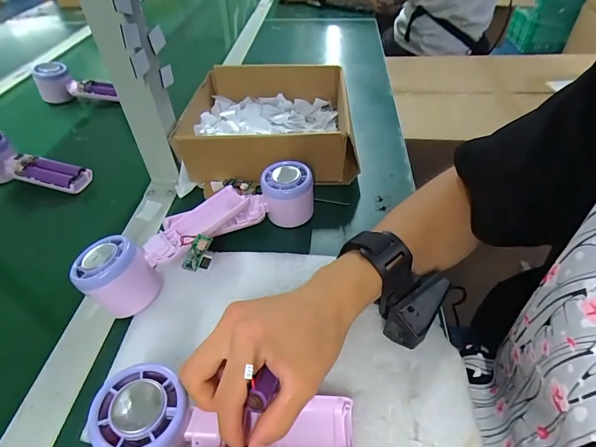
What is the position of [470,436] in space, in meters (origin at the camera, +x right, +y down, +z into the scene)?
(0.118, 0.146, 0.249)

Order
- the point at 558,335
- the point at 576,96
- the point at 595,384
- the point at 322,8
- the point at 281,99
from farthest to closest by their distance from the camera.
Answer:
the point at 322,8
the point at 281,99
the point at 576,96
the point at 558,335
the point at 595,384

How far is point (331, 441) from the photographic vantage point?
24.7 cm

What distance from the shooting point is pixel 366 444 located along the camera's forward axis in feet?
0.823

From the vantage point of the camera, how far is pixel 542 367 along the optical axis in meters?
0.224

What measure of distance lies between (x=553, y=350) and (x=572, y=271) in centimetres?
4.8

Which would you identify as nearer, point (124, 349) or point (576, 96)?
point (576, 96)

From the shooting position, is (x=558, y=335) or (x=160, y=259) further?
(x=160, y=259)

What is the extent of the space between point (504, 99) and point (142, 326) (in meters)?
0.845

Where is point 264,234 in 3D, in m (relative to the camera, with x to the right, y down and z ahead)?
(-0.037, 0.013, 0.403)

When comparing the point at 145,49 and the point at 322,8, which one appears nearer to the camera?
the point at 145,49

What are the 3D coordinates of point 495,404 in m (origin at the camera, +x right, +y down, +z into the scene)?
(0.161, 0.147, 0.295)

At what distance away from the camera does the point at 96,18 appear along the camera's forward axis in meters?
0.334

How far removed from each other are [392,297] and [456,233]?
90 millimetres

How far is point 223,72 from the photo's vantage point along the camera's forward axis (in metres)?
0.555

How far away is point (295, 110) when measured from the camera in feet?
1.843

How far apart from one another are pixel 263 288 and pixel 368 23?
0.846 meters

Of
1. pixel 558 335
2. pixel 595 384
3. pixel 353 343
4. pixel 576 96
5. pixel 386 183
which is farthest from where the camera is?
pixel 386 183

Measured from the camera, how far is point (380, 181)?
46.5 centimetres

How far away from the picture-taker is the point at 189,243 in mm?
333

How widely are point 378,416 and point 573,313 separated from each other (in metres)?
0.144

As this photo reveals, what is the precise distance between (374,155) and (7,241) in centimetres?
62.1

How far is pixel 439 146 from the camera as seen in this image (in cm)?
64.5
